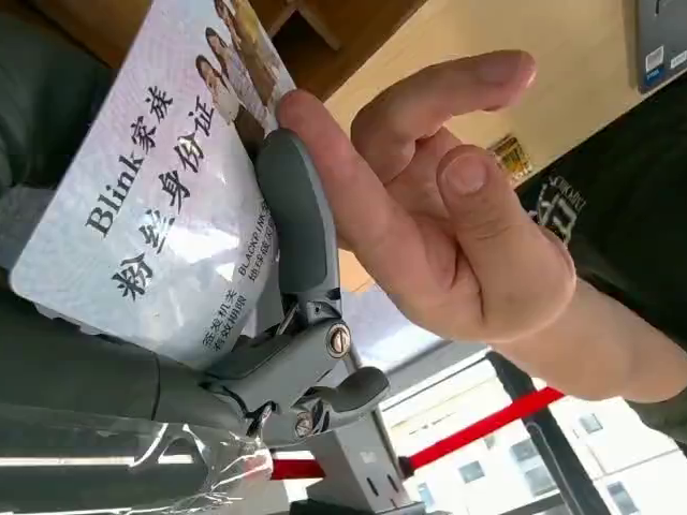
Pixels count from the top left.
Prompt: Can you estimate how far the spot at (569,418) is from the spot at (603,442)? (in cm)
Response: 21.6 centimetres

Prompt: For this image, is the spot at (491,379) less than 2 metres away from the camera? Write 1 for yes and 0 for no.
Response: 0

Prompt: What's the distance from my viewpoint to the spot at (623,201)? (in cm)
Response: 76.0 centimetres

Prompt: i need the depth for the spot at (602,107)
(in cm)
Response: 52.1 centimetres

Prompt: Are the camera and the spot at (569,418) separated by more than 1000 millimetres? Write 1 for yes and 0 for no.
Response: 1

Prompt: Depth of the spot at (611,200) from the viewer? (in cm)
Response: 77.6 centimetres

